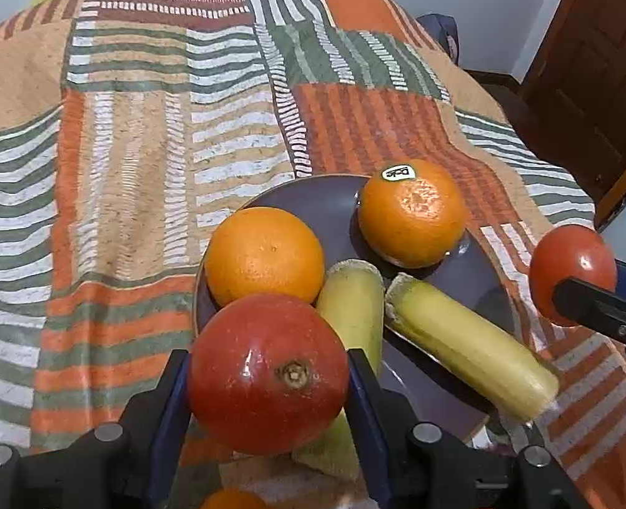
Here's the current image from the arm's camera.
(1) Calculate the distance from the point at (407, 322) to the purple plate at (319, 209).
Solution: approx 0.096m
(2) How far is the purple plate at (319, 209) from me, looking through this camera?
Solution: Depth: 0.250m.
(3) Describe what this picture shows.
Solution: A robot gripper holds a round red fruit or vegetable over a dark plate with two orange fruits and two pale green stalk pieces, all on a patterned cloth of orange, green, tan and white, with another gripper holding a red item at the right.
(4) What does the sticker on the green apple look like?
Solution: The fruit with the sticker is orange and looks like an orange or mandarin, not a green apple, and its sticker is a small oval with a white center and dark edge.
